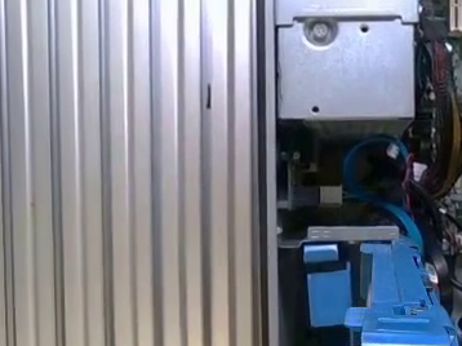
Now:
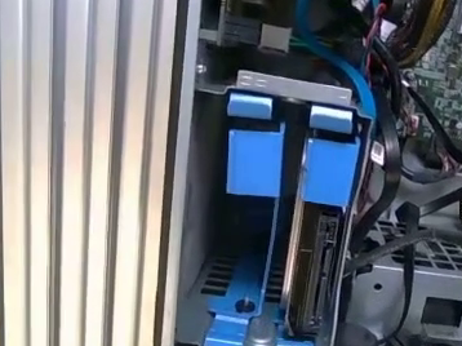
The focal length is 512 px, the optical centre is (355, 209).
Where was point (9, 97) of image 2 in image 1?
[119, 277]
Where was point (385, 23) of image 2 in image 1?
[416, 165]
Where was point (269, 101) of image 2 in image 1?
[334, 246]
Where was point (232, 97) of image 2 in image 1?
[306, 248]
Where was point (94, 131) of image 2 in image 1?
[188, 294]
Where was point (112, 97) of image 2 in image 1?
[201, 263]
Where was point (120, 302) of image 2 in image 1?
out of view
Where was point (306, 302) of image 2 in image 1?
out of view
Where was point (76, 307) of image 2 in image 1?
out of view
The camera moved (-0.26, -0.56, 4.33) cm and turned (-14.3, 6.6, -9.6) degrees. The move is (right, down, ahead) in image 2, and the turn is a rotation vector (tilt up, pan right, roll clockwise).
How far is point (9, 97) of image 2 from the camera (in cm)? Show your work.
Match in image 1: (119, 277)
Lens distortion: too large to triangulate
Depth ≈ 32.9 cm
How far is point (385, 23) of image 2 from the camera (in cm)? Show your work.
Match in image 1: (416, 165)
Lens distortion: small
Corrected for the turn = (416, 165) rotated by (14.3, -6.6, 9.6) degrees = (376, 39)
Shift in y = 39 − 23 = 16 px
Pixels from centre = 39 − 209 = -170 px
Depth = (focal length × move down − pixels from centre × move ahead) ÷ shift = (512 × (-0.56) − (-170) × 4.33) ÷ 16 = (-286.72 − (-736.1)) ÷ 16 = 449.38 ÷ 16 = 28.1 cm
